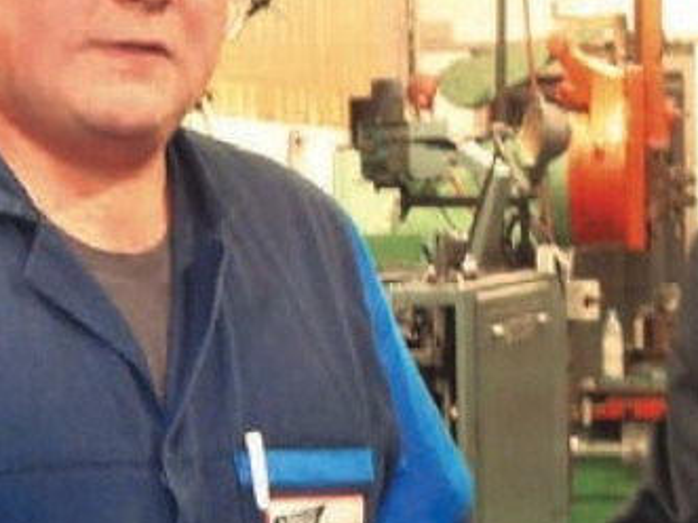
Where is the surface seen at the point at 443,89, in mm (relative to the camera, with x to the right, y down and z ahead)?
(368, -676, 8319)

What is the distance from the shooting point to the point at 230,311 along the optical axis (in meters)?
1.76

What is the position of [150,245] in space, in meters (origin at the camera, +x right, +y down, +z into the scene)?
(-0.17, -0.01, 1.79)

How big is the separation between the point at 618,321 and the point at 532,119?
1.85 metres

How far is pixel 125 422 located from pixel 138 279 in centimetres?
17

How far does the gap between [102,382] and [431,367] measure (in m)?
3.55

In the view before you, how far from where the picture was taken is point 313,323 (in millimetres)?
1832

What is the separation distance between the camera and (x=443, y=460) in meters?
1.98

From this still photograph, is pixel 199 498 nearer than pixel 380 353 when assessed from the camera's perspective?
Yes

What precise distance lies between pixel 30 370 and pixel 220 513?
0.63 ft

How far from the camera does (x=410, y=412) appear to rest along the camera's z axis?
197cm

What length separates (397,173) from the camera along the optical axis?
6268mm

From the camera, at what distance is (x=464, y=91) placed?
8356 millimetres

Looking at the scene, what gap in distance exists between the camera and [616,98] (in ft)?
21.2

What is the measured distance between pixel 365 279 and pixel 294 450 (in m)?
0.30

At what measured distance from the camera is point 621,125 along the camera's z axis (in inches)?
255

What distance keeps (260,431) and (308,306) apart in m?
0.17

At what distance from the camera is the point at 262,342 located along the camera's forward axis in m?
1.76

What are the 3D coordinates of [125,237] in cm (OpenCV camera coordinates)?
(-19, -2, 177)
